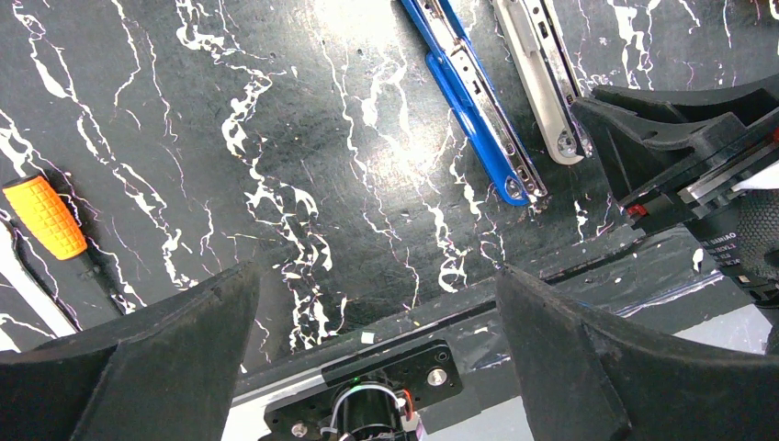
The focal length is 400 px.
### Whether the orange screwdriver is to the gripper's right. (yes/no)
No

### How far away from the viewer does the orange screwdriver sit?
About 28.0 cm

